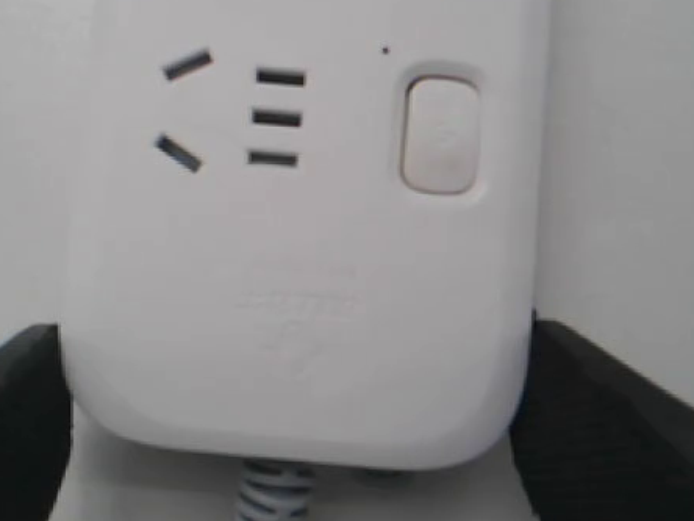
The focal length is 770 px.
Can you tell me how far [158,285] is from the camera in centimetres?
10.8

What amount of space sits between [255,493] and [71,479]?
0.093ft

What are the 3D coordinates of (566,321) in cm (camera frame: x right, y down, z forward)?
(4.0, 1.1, 14.7)

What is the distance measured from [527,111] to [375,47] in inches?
0.98

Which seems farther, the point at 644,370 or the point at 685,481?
the point at 644,370

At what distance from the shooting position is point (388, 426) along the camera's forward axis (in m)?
0.111

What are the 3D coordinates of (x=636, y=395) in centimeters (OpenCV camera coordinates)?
(3.5, 1.6, 9.9)

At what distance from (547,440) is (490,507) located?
0.046 meters

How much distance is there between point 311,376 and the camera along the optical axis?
0.360 feet

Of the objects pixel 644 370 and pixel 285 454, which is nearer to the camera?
pixel 285 454

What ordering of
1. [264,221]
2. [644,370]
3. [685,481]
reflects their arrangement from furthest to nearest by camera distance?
[644,370]
[264,221]
[685,481]

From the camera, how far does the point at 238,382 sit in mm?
109

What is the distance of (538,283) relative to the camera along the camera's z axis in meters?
0.147

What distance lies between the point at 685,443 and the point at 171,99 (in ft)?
0.257

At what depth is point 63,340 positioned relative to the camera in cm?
10.9

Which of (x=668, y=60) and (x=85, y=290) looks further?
(x=668, y=60)

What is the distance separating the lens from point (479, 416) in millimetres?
113

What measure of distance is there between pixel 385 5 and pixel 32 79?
6.9 centimetres

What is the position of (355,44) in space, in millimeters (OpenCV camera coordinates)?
(1, -32, 113)

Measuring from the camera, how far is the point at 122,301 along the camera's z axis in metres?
0.108

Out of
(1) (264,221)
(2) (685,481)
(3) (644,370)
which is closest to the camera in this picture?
(2) (685,481)

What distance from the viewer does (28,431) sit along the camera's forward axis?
3.70 inches

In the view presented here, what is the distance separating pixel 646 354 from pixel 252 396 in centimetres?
7.9
